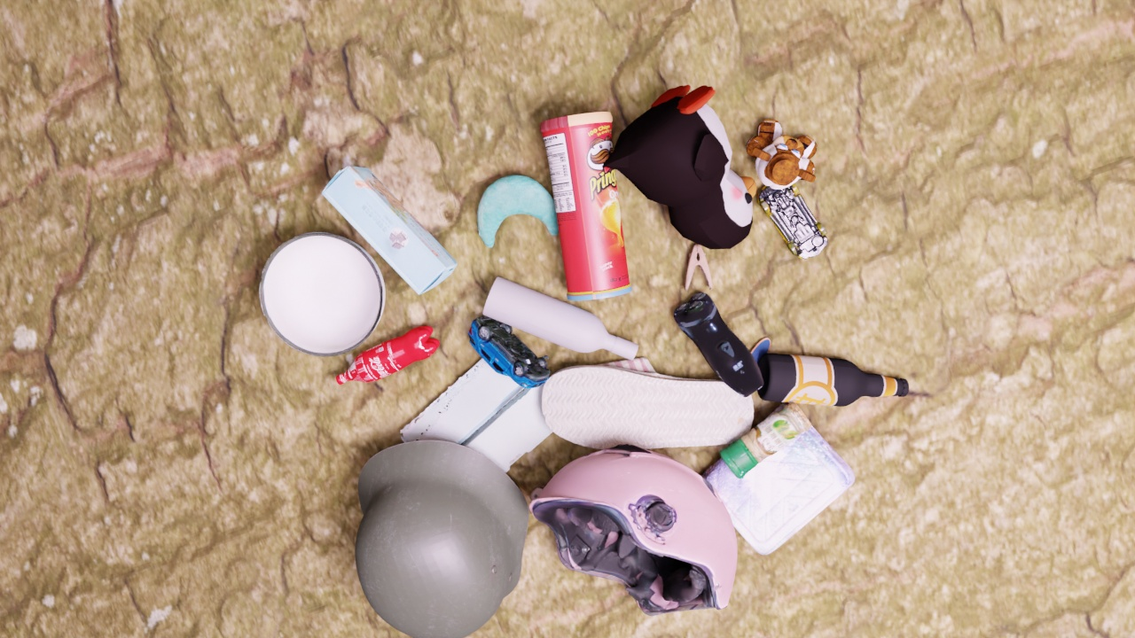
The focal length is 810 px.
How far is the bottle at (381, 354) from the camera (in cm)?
104.6
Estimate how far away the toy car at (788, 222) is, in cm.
99.0
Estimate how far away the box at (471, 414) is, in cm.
105.2
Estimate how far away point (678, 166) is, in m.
0.874
